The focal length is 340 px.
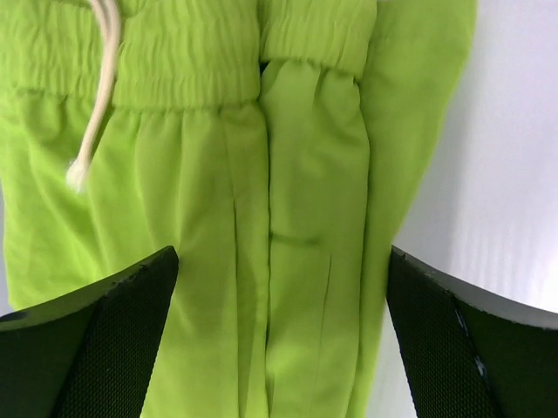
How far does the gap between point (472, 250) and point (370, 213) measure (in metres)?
0.046

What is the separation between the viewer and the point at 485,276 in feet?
0.465

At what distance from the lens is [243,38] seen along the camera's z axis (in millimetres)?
139

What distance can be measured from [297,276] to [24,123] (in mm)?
172

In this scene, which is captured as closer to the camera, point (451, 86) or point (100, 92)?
point (451, 86)

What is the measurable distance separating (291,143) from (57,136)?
0.463ft

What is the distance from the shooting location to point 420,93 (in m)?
0.137

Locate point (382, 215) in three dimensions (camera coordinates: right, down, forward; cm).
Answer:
(4.4, 0.2, 14.5)

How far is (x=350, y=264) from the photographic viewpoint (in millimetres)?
146

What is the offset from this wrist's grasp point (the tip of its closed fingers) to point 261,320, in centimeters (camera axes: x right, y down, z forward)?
(-0.7, 3.3, 0.4)

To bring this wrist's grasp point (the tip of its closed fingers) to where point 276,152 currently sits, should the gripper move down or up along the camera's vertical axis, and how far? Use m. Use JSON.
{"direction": "up", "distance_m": 0.041}

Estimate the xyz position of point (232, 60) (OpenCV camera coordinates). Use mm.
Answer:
(-20, -62, 140)

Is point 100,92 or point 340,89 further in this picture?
point 100,92

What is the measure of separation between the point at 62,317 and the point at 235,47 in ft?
0.380

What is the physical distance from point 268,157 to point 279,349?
8.6 centimetres

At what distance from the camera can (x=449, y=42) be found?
0.131m

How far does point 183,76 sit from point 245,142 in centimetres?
3.9

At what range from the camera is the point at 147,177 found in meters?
0.155

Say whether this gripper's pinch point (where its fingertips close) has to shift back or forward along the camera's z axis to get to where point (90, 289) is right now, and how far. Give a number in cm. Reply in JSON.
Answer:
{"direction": "back", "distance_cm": 5.3}

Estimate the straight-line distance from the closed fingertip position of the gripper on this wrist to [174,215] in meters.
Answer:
0.049

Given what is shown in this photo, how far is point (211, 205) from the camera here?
14.5cm

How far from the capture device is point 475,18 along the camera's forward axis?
0.128 m

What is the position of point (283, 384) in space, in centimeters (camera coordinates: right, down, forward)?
(0.2, 8.0, 15.4)

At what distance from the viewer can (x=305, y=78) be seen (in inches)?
5.36

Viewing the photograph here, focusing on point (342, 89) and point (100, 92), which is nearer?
point (342, 89)
